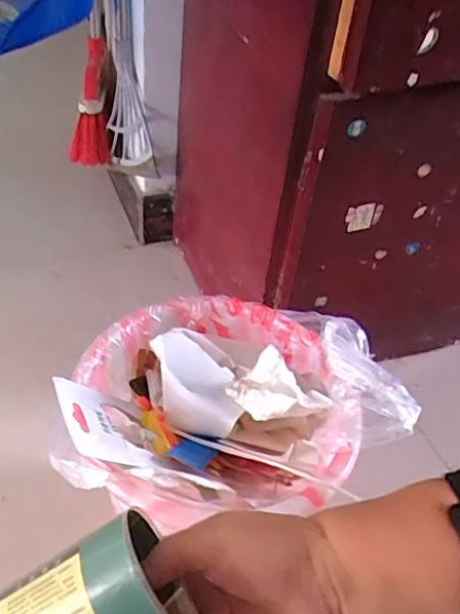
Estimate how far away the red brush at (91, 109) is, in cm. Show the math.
Opposite edges: (89, 36), (89, 166)
Actual span across the view ≈ 23.2 cm
Span in the image = 166 - 36 = 130 px
Focal length ≈ 590 px
Distance = focal length × actual span / span in the image = 590 × 23.2 / 130 = 105.3 cm
